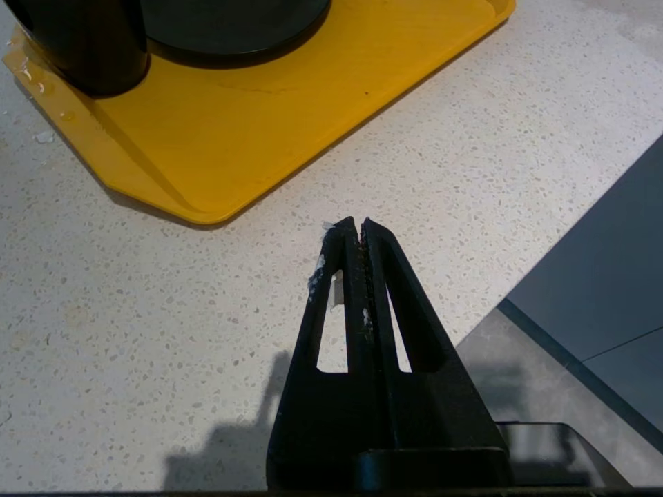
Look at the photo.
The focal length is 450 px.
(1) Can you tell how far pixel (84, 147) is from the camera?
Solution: 32.6 centimetres
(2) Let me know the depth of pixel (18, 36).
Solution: 38.4 centimetres
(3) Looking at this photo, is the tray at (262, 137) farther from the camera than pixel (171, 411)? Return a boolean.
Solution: true
